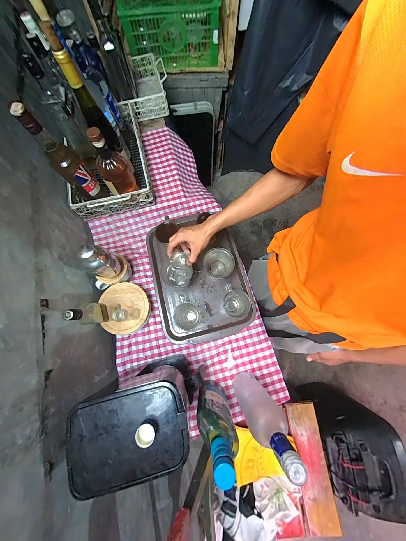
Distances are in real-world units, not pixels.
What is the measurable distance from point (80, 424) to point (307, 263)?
50.0cm

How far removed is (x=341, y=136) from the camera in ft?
0.699

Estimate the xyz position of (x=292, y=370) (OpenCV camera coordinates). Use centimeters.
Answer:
(56.2, 62.5, 112.3)

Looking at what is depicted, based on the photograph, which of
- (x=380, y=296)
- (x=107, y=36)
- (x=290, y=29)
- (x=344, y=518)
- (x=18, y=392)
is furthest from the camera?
(x=344, y=518)

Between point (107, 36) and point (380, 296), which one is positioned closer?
point (380, 296)

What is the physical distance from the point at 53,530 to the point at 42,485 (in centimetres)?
7.3

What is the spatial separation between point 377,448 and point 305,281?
0.829 m

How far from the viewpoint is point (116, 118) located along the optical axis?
2.050ft

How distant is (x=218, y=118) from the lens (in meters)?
1.056

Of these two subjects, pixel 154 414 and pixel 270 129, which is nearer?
pixel 154 414

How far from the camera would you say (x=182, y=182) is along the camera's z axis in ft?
2.232

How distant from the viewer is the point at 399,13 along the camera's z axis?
0.464ft

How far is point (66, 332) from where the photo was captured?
42.6 cm

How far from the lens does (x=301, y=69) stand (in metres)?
0.865

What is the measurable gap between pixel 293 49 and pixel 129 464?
147.8 cm

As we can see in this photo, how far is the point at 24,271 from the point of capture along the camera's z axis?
1.186 ft

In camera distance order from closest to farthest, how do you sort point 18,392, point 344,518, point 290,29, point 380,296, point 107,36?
point 380,296
point 18,392
point 107,36
point 290,29
point 344,518

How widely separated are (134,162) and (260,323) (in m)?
0.753

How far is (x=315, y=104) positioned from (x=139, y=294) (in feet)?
1.820

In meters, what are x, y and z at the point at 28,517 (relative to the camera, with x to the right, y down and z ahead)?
(-0.257, 0.363, 0.264)

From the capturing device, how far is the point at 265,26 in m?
0.699

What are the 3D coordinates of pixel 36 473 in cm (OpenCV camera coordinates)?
(-26.9, 32.8, 28.9)

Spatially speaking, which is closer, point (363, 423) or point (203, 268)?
point (203, 268)
